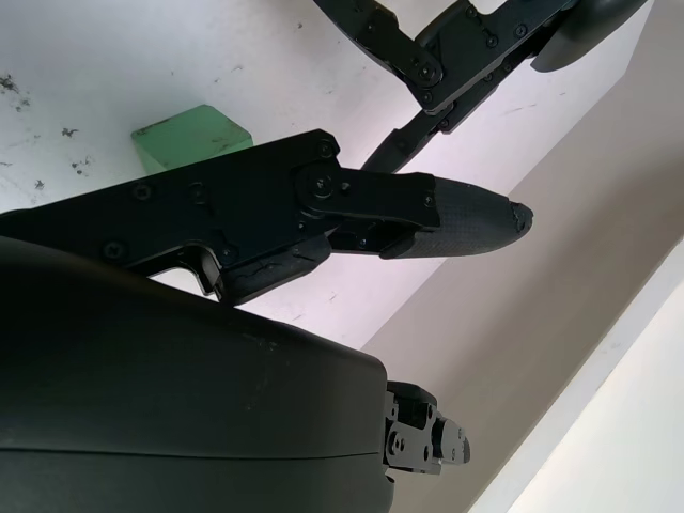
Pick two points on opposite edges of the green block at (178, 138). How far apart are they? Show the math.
Real span: about 5.4 cm
Edge pixels: (137, 151), (234, 123)
Apparent span = sqrt((234 - 137)^2 + (151 - 123)^2) = 101 px
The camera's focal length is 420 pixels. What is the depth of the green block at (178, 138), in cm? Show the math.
Depth = focal length * real span / apparent span = 420 * 5.4 / 101 = 22.5 cm
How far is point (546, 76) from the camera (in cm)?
59.1
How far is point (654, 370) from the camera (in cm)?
77.1
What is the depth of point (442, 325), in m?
0.797
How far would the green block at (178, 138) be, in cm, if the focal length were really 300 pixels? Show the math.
Depth = focal length * real span / apparent span = 300 * 5.4 / 101 = 16.0 cm
